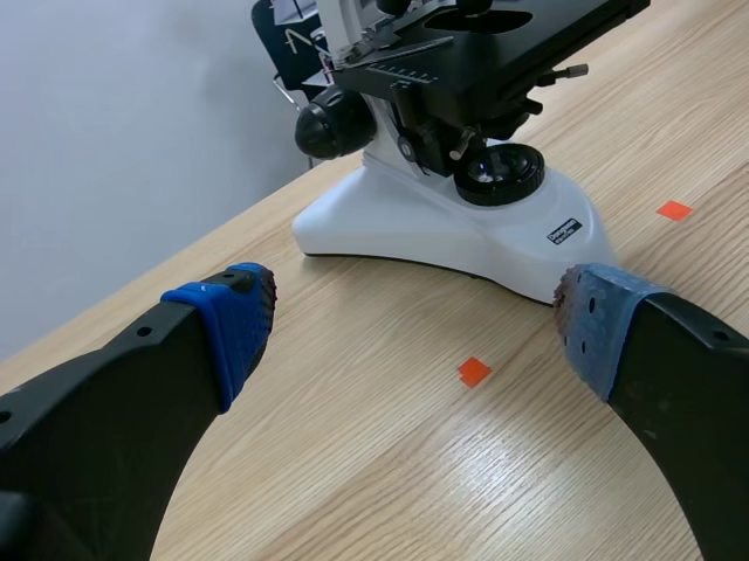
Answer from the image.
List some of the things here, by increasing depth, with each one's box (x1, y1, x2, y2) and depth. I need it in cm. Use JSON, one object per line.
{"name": "white and black microscope", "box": [294, 0, 650, 304], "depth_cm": 23.4}
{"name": "orange tape marker", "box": [458, 358, 492, 388], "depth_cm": 32.5}
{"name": "orange tape marker", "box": [657, 200, 693, 221], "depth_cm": 37.1}

